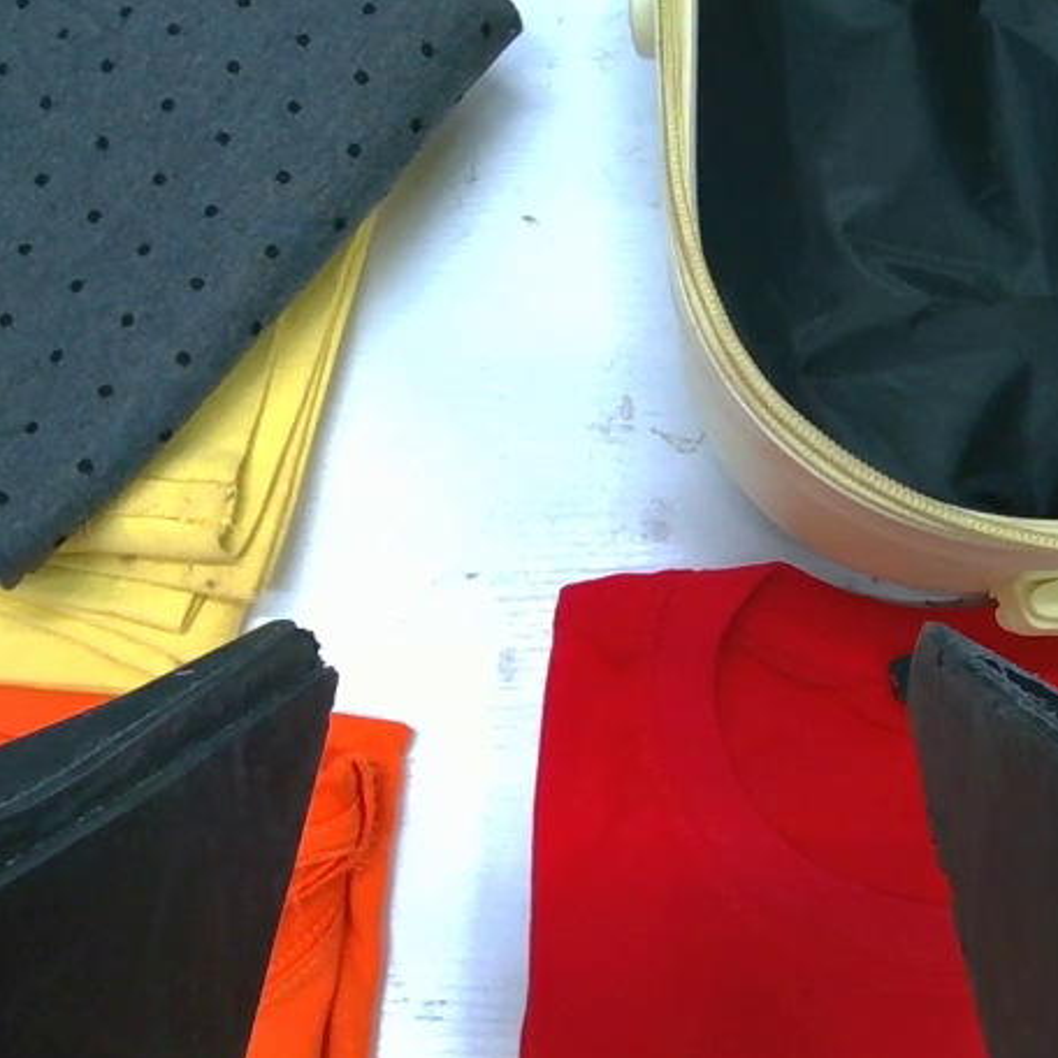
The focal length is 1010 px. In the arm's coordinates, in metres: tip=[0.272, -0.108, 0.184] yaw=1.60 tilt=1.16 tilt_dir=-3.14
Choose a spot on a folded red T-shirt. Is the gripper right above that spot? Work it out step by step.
Folded red T-shirt: pixel (755, 725)
Where the gripper would land: (602, 726)
Offset right in the image ≈ 0.046 m
Offset up in the image ≈ 0.001 m
Image right, in the arm's axes = (cos(yaw), sin(yaw)) = (cos(1.60), sin(1.60)) = (-0.029, 1.000)
Image up, in the arm's axes = (-sin(yaw), cos(yaw)) = (-1.000, -0.029)
Move = offset right × image right + offset up × image up = 0.046 × (-0.029, 1.000) + 0.001 × (-1.000, -0.029) = (-0.002, 0.046) m
New position = tip + move = (0.272, -0.108) + (-0.002, 0.046) = (0.270, -0.062) m
Distance to move = √((-0.002)² + 0.046²) = 0.046 m
Lined up (within 0.02 m)? 0.046 ≥ 0.02, so no
